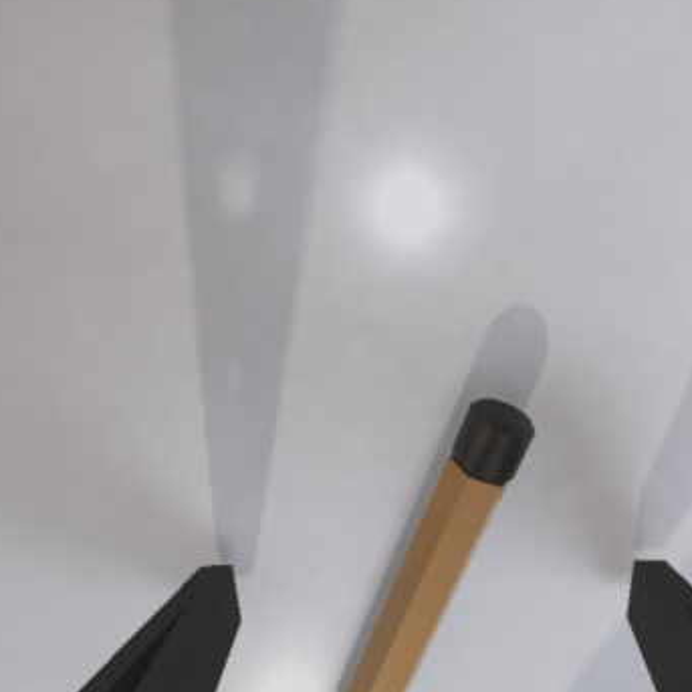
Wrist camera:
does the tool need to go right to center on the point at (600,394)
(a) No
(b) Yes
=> (b) Yes
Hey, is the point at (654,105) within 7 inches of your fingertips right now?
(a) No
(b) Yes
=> (b) Yes
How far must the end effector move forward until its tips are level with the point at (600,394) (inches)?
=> 0.2 inches.
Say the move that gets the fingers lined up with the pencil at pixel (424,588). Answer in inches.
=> Left: 0.1 inches, up: 0.2 inches.
